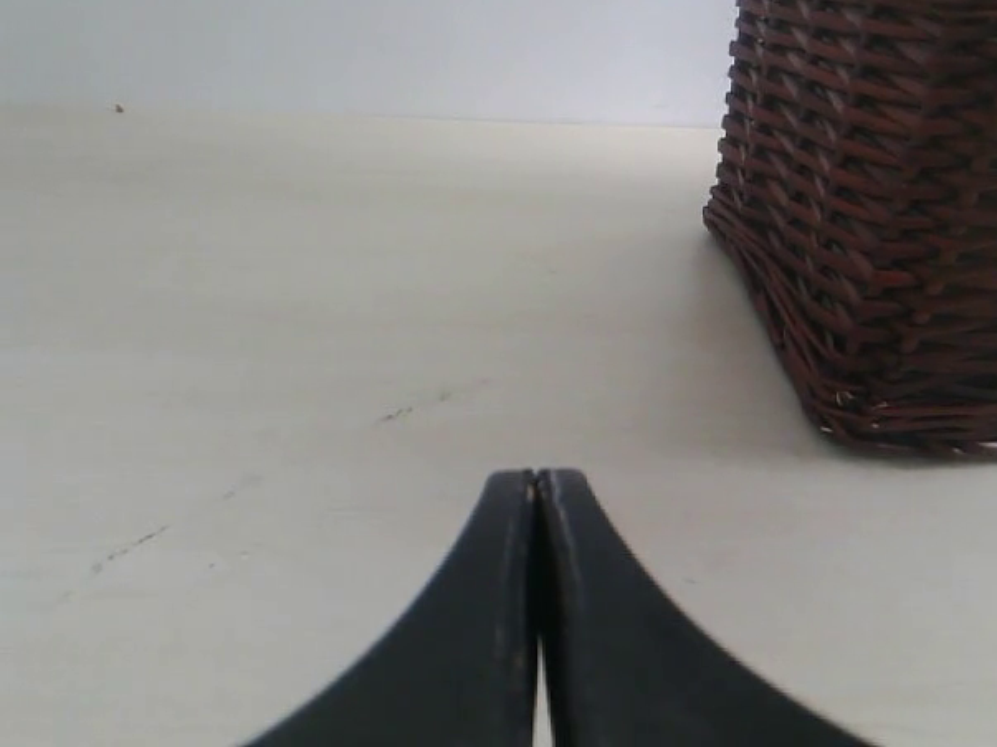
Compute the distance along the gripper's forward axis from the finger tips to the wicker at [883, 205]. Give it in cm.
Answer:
The wicker at [883, 205]: 23.9cm.
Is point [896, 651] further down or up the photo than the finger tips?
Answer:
In the photo, point [896, 651] appears further down.
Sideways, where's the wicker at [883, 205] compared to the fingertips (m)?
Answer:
0.149m to the right, roughly.
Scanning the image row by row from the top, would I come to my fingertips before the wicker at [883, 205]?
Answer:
No.
